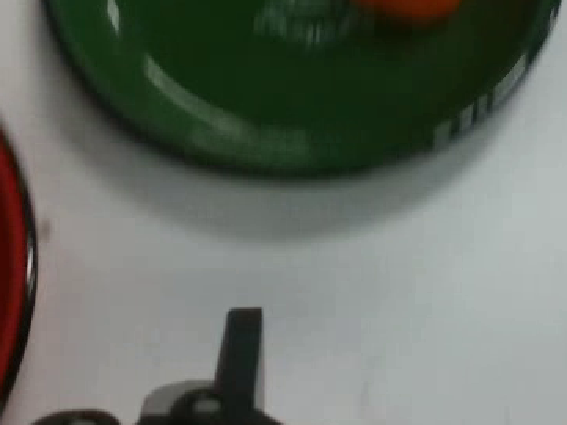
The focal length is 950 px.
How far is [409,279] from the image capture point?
0.37 m

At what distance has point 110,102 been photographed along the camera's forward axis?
37.3cm

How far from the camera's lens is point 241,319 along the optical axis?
0.548 feet

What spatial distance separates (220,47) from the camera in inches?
16.17

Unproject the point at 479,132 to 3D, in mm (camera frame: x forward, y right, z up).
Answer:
(397, 83, 34)

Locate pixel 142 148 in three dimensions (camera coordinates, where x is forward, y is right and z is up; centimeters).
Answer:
(39.9, -5.9, 2.7)

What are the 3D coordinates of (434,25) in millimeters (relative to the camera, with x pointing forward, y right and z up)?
(413, 66, 82)

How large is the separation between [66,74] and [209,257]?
10.6 cm

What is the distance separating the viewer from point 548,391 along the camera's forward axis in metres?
0.36

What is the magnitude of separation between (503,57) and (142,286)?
0.569 ft

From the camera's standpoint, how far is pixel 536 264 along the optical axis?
1.229 ft

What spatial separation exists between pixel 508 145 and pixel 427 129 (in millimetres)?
45

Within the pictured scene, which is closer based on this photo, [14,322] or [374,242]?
[14,322]

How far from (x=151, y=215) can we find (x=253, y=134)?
0.175 feet

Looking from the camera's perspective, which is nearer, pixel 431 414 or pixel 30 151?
pixel 431 414

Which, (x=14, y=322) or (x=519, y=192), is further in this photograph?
(x=519, y=192)

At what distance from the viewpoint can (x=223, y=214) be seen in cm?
38.7

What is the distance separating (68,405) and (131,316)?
0.130 ft

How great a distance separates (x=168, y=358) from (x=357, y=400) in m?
0.07

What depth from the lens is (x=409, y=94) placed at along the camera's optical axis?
0.40 metres

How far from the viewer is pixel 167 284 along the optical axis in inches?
14.85
